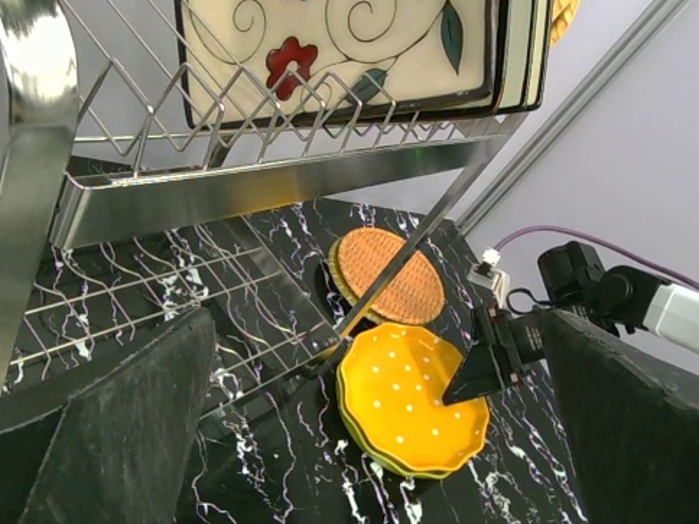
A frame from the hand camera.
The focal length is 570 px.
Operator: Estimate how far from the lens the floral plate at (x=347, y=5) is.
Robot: The camera is 0.325 m from the floral plate at (x=347, y=5).
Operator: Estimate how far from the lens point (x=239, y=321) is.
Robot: The camera is 0.667 m from point (x=239, y=321).
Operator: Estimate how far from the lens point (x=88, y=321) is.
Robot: The camera is 0.570 m from point (x=88, y=321).
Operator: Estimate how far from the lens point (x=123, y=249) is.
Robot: The camera is 0.649 m from point (x=123, y=249).
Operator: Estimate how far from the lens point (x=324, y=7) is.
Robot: The camera is 0.333 m from point (x=324, y=7).
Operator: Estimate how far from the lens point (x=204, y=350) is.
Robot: The camera is 0.141 m from point (x=204, y=350).
